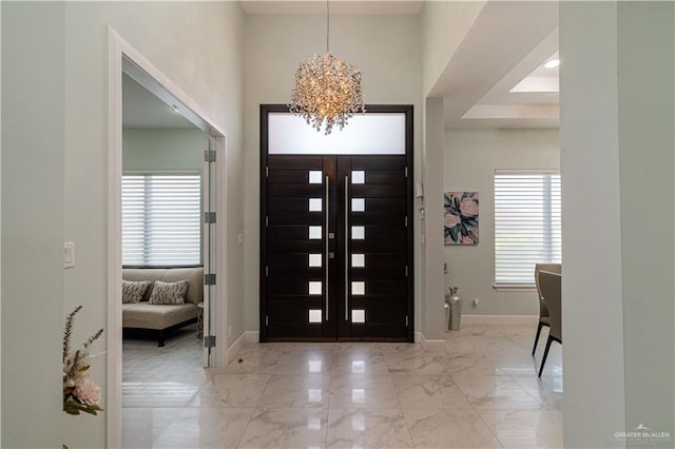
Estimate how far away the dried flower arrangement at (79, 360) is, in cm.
126.7
